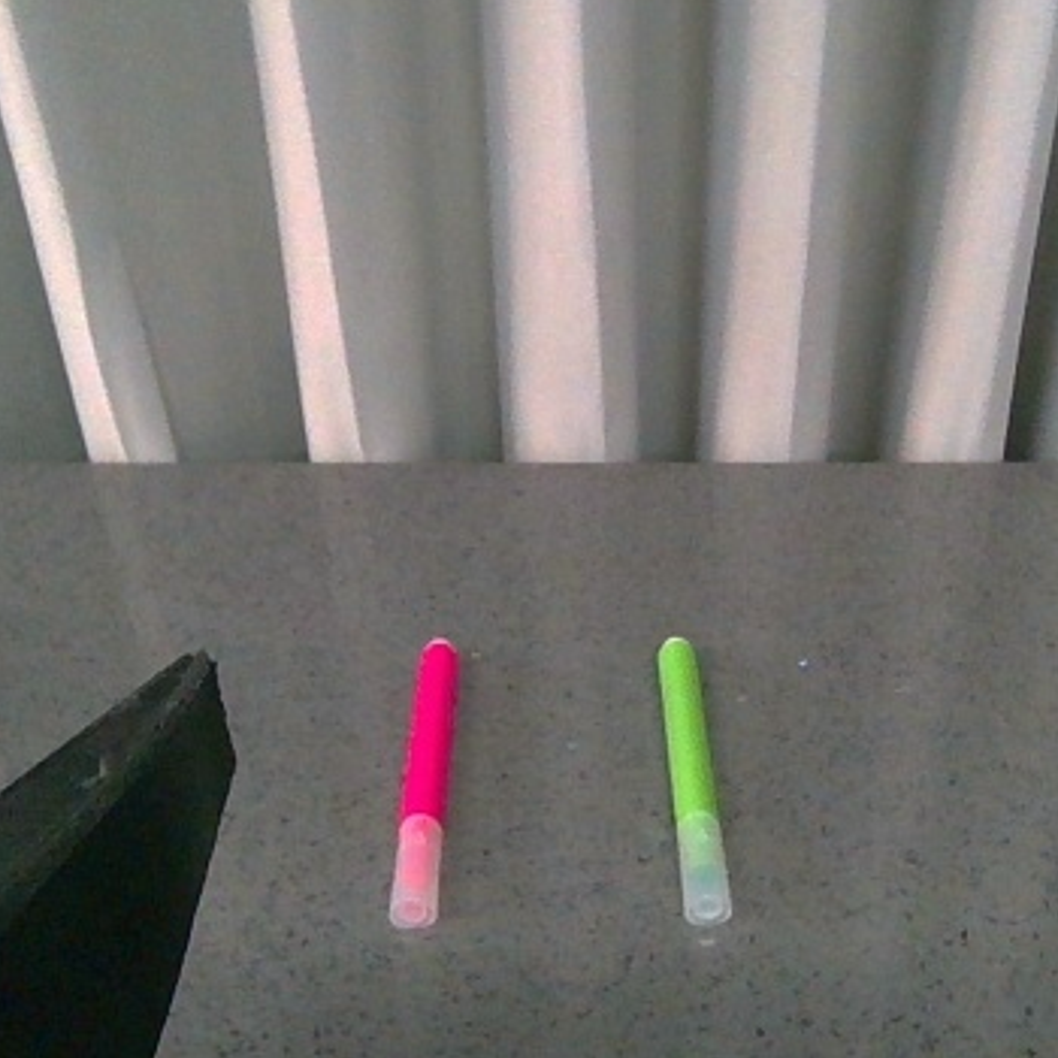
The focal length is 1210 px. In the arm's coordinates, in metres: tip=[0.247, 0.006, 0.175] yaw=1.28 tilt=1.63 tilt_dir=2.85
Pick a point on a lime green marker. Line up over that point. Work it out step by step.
Lime green marker: pixel (690, 775)
Going straight down, the gripper lands: below the image
Gap right in the image ≈ 0.016 m
Gap up in the image ≈ 0.261 m
Image right, in the arm's axes = (cos(yaw), sin(yaw)) = (cos(1.28), sin(1.28)) = (0.287, 0.958)
Image up, in the arm's axes = (-sin(yaw), cos(yaw)) = (-0.958, 0.287)
Move = gap right * image right + gap up * image up = 0.016 * (0.287, 0.958) + 0.261 * (-0.958, 0.287) = (-0.245, 0.090) m
Goal = tip + move = (0.247, 0.006) + (-0.245, 0.090) = (0.002, 0.096) m
Distance to move = sqrt((-0.245)^2 + 0.090^2) = 0.261 m
Already lined up (within 0.02 m)? 0.261 >= 0.02, so no
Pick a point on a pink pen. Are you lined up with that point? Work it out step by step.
Pink pen: pixel (424, 775)
Going straight down, the gripper lands: below the image
Gap right in the image ≈ -0.083 m
Gap up in the image ≈ 0.259 m
Image right, in the arm's axes = (cos(yaw), sin(yaw)) = (cos(1.28), sin(1.28)) = (0.287, 0.958)
Image up, in the arm's axes = (-sin(yaw), cos(yaw)) = (-0.958, 0.287)
Move = gap right * image right + gap up * image up = -0.083 * (0.287, 0.958) + 0.259 * (-0.958, 0.287) = (-0.272, -0.005) m
Goal = tip + move = (0.247, 0.006) + (-0.272, -0.005) = (-0.025, 0.001) m
Distance to move = sqrt((-0.272)^2 + (-0.005)^2) = 0.272 m
Lined up (within 0.02 m)? 0.272 >= 0.02, so no
